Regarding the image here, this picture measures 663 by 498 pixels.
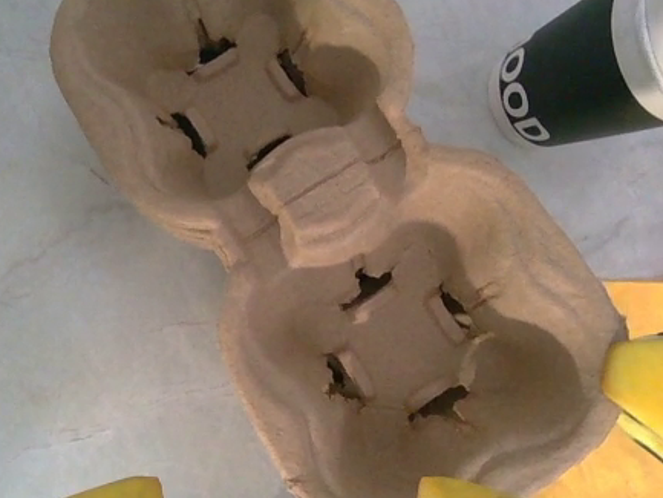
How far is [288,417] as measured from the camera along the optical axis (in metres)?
0.169

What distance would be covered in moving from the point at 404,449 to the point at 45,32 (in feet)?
0.751

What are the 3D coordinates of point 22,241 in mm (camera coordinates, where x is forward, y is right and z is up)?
(246, -131, 3)

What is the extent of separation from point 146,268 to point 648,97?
0.247 metres

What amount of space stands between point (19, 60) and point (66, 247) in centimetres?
8.3

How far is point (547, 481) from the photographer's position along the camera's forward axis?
16.0 cm

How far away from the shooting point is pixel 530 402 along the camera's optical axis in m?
0.174

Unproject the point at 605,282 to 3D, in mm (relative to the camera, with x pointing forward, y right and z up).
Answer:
(411, 181, -23)

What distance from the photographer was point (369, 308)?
0.649ft

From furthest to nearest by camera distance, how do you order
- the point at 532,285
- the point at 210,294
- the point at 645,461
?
the point at 645,461 → the point at 210,294 → the point at 532,285

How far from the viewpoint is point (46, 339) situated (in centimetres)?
24.7

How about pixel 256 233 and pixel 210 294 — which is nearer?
pixel 256 233

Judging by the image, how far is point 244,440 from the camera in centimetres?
28.4

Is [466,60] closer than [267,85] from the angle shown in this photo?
No

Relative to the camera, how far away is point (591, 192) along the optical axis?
41.6 centimetres

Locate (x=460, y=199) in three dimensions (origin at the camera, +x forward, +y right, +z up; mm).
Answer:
(183, 38, 14)

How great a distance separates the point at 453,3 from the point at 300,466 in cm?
30.6

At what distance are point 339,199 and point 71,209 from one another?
0.451ft

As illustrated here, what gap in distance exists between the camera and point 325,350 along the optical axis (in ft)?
0.652

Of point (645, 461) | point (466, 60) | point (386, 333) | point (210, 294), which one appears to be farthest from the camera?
point (645, 461)

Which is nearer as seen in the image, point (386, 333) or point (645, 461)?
point (386, 333)

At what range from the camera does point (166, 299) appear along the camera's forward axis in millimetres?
273

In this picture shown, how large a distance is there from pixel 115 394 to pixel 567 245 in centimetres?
19.4
